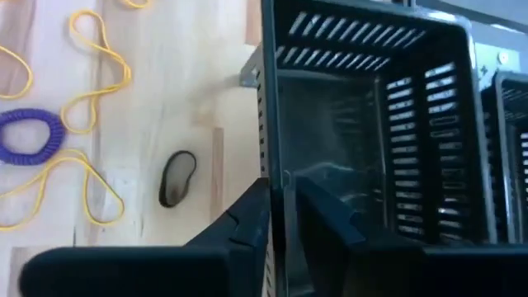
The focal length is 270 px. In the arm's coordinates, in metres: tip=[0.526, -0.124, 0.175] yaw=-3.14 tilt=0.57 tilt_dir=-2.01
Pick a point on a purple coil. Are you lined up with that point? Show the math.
Purple coil: pixel (13, 157)
Spot straight below the gripper: (226, 189)
Gap right in the image ≈ -0.184 m
Gap up in the image ≈ 0.025 m
Image right, in the arm's axes = (cos(yaw), sin(yaw)) = (cos(-3.14), sin(-3.14)) = (-1.000, -0.002)
Image up, in the arm's axes = (-sin(yaw), cos(yaw)) = (0.002, -1.000)
Move = gap right × image right + gap up × image up = -0.184 × (-1.000, -0.002) + 0.025 × (0.002, -1.000) = (0.184, -0.025) m
Goal = tip + move = (0.526, -0.124) + (0.184, -0.025) = (0.710, -0.149) m
Distance to move = √(0.184² + (-0.025)²) = 0.186 m
Lined up (within 0.02 m)? 0.186 ≥ 0.02, so no
